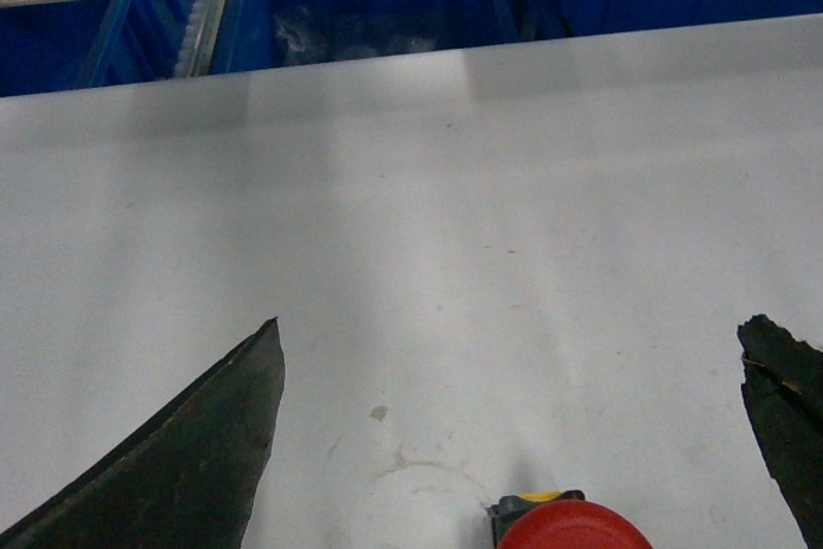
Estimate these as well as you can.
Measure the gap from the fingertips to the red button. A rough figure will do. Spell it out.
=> four centimetres
